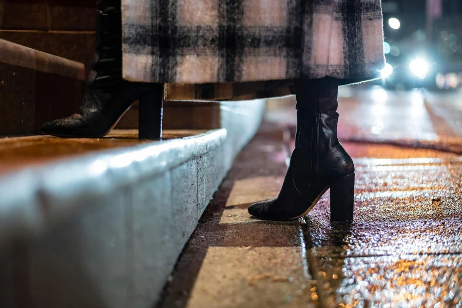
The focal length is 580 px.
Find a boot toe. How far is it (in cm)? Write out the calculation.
Location: (65, 127)
Opposite edges: (40, 129), (86, 124)
Size in pixels = sqrt((86 - 40)^2 + (129 - 124)^2) = 46 px
True size: about 8.2 cm
Distance = focal length * true size / size in pixels = 580 * 8.2 / 46 = 103.4 cm
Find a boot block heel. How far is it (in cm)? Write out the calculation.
Location: (150, 115)
Opposite edges: (148, 138), (153, 91)
Size in pixels = sqrt((153 - 148)^2 + (138 - 91)^2) = 47 px
True size: about 8.6 cm
Distance = focal length * true size / size in pixels = 580 * 8.6 / 47 = 106.1 cm
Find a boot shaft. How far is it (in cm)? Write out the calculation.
Location: (318, 135)
Opposite edges: (316, 80), (319, 181)
Size in pixels = sqrt((319 - 316)^2 + (181 - 80)^2) = 101 px
True size: about 18.8 cm
Distance = focal length * true size / size in pixels = 580 * 18.8 / 101 = 108.0 cm
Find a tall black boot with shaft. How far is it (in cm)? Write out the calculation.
Location: (314, 159)
Opposite edges: (305, 214), (326, 78)
Size in pixels = sqrt((326 - 305)^2 + (214 - 78)^2) = 138 px
True size: about 26.0 cm
Distance = focal length * true size / size in pixels = 580 * 26.0 / 138 = 109.3 cm
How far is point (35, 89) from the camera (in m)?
1.28
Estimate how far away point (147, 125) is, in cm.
105.7
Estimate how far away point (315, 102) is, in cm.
107.6
